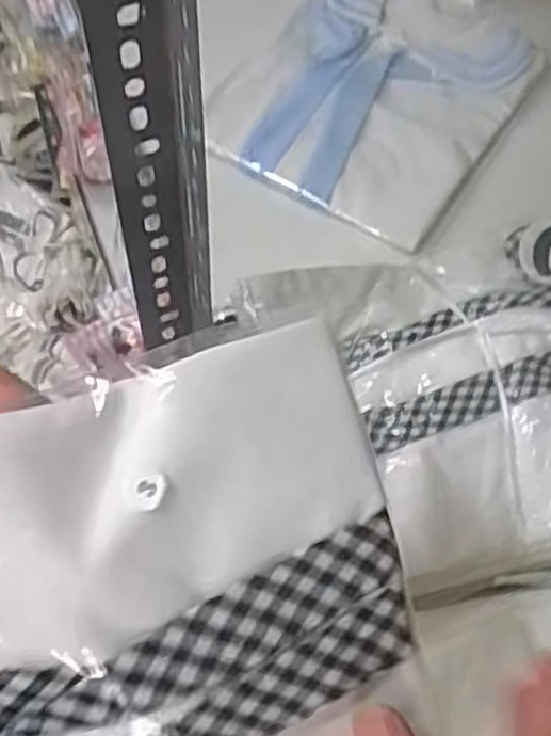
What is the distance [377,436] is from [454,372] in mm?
62

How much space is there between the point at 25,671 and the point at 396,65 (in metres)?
0.705

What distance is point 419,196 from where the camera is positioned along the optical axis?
73.5 cm

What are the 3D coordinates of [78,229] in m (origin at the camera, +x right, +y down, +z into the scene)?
(-0.581, -0.401, 2.519)

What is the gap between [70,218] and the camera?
249.0 cm

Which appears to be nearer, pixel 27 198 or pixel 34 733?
pixel 34 733

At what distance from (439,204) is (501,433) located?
0.964ft

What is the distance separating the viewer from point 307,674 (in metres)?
0.261

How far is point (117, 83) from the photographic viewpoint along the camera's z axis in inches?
16.31

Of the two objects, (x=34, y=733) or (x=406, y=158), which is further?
(x=406, y=158)

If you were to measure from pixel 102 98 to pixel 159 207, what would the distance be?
8.8 cm

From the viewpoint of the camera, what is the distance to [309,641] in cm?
26.1

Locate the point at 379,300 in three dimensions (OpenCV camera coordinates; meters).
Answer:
(0.068, -0.043, 0.565)

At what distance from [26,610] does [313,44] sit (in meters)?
0.694

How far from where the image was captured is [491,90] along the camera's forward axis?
812mm

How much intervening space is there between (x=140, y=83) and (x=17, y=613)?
0.281m

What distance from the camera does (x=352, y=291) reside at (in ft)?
1.856

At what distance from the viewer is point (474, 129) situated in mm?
782

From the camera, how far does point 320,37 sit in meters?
0.825

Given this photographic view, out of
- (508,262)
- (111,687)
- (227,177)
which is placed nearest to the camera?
(111,687)

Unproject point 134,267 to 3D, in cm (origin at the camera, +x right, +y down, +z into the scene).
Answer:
(-9.0, -6.3, 54.3)

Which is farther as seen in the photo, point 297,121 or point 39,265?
point 39,265

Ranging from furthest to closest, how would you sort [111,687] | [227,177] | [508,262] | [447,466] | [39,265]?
[39,265] > [227,177] > [508,262] > [447,466] > [111,687]
